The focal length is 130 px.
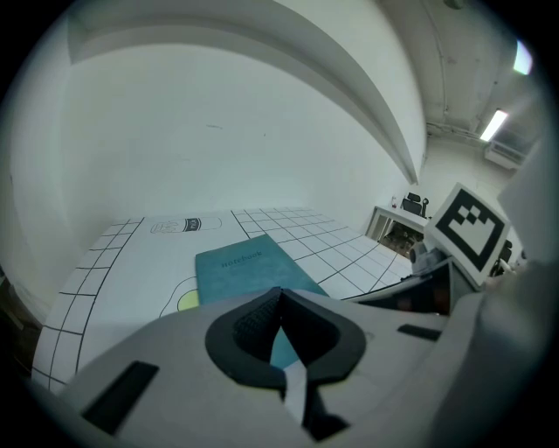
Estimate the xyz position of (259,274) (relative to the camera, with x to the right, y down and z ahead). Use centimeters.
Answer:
(-2.8, 7.2, 18.0)

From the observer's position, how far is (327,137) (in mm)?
577

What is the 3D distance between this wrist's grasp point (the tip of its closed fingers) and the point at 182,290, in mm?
161

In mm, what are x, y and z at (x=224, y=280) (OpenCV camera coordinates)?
(-79, 81, 170)

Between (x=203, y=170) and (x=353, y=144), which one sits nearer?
(x=203, y=170)

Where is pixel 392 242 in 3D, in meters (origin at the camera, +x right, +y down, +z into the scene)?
(2.312, 0.395, 2.212)

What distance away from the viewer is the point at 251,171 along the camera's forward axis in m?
0.463

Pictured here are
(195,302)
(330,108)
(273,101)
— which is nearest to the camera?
(195,302)

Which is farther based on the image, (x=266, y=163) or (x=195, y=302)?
(x=266, y=163)

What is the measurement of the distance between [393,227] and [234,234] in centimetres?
360.7

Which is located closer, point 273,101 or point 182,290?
point 182,290

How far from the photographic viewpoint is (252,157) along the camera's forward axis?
1.453 feet

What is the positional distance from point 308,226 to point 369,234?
1406mm

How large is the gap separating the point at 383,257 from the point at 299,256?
0.258 meters

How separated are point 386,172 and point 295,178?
130.9 centimetres

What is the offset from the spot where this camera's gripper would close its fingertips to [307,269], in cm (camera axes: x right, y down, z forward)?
(4.4, 3.5, 13.1)

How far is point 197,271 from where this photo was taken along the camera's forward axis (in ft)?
0.607

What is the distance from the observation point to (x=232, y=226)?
1.198ft

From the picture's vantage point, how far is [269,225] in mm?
404

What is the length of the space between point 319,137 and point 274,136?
24.7 centimetres

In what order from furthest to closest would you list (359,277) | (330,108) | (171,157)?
(330,108), (171,157), (359,277)

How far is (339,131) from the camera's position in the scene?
60.3 centimetres

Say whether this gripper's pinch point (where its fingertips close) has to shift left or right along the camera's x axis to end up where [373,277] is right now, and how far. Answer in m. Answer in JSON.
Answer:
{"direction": "right", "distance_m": 0.189}

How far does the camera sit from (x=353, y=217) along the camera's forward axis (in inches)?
41.84

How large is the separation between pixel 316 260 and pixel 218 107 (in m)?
0.520

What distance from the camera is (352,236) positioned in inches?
16.31

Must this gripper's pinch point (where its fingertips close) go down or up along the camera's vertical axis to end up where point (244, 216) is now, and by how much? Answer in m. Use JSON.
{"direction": "up", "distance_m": 0.077}
